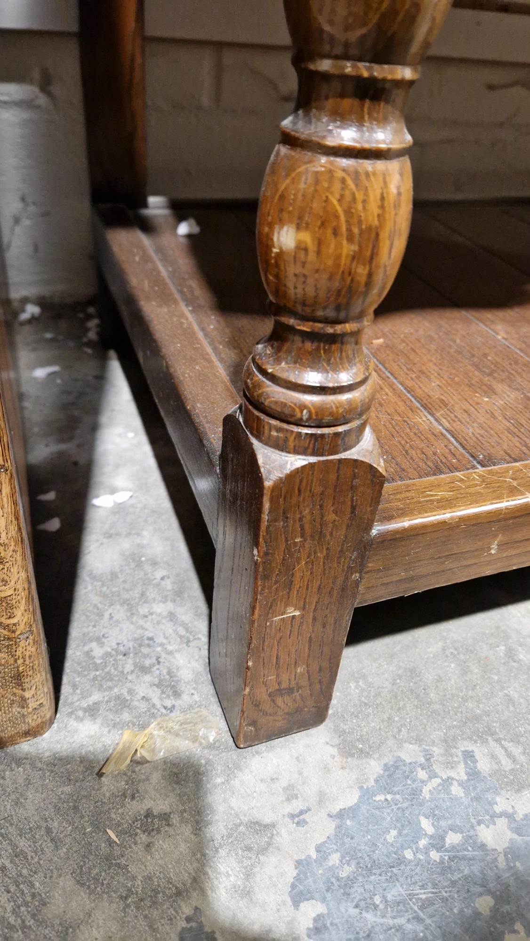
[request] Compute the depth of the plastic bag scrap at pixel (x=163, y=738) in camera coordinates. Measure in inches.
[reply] Roughly 18.9 in from the viewpoint.
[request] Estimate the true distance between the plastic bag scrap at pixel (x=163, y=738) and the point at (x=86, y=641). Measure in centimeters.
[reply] Roughly 8.5 cm in a straight line.
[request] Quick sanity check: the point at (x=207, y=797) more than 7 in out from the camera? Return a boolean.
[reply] True
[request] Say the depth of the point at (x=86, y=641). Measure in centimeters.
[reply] I'd estimate 53.0 cm.
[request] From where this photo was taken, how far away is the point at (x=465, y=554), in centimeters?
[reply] The camera is 45.3 cm from the point at (x=465, y=554).
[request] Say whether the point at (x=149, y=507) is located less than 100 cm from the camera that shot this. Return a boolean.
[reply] True
